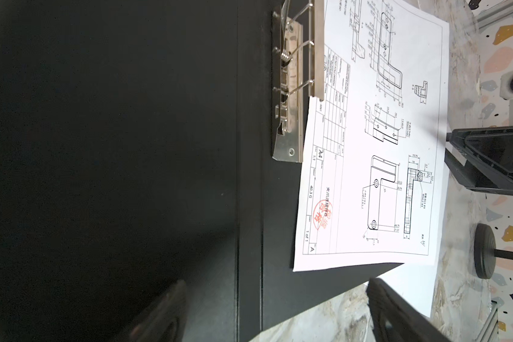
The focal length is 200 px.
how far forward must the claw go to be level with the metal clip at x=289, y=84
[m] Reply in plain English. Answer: That'd be 0.093 m.
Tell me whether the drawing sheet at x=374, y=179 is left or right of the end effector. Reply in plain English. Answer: Looks like right.
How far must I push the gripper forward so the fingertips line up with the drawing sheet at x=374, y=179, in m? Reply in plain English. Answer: The drawing sheet at x=374, y=179 is 0.123 m ahead.
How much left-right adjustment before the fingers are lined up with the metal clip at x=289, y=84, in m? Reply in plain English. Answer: Should be 0.009 m to the right.
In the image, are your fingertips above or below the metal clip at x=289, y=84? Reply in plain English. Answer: In the image, the fingertips are below the metal clip at x=289, y=84.
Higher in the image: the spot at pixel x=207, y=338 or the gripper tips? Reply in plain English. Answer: The gripper tips are higher in the image.
